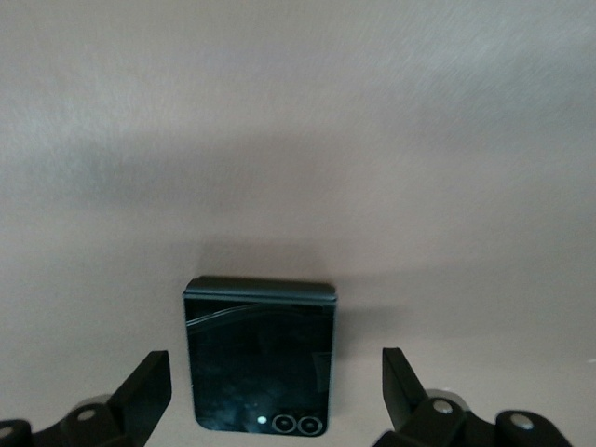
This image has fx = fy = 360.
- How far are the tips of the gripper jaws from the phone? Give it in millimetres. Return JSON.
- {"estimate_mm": 12}
